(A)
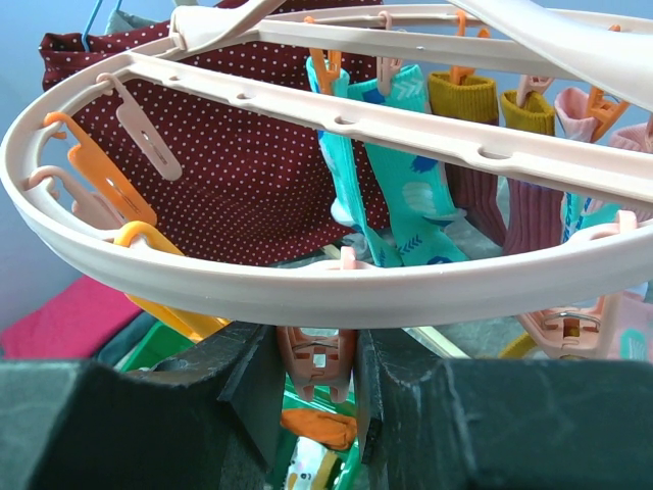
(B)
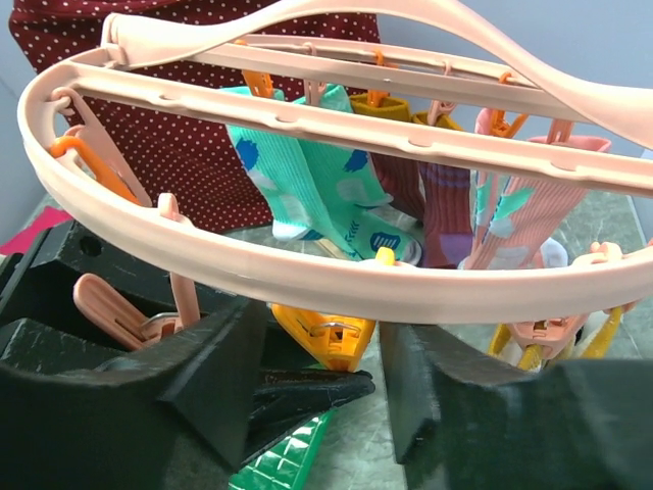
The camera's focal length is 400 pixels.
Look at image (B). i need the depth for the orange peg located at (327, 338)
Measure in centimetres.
about 15.8 cm
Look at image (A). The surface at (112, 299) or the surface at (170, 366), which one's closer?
the surface at (170, 366)
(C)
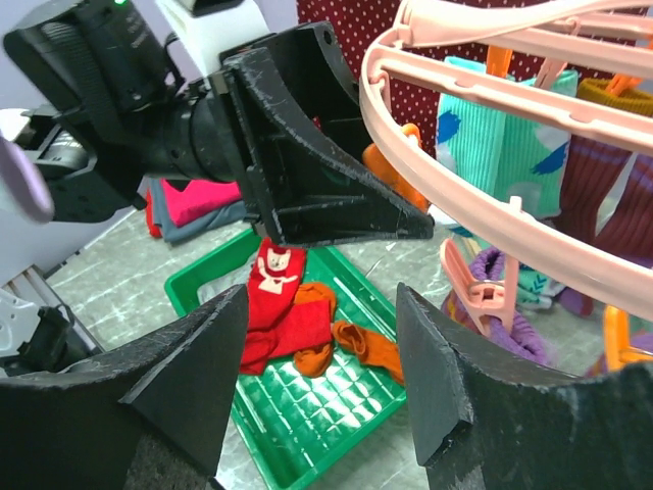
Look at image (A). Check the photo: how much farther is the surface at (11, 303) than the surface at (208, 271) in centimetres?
about 67.6 cm
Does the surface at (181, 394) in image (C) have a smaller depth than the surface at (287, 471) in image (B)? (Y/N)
Y
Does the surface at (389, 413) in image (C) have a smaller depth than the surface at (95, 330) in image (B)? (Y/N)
N
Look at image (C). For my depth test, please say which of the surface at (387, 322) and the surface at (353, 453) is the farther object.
the surface at (387, 322)
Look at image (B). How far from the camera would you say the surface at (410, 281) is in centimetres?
about 10.3 cm
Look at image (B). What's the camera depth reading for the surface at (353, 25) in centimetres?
about 46.6 cm
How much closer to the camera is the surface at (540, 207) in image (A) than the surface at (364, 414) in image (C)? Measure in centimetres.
13.0 cm
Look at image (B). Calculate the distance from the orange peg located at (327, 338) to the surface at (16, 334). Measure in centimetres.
about 9.8 cm
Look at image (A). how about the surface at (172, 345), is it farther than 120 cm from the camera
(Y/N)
N
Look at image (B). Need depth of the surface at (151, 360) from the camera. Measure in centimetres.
about 7.8 cm
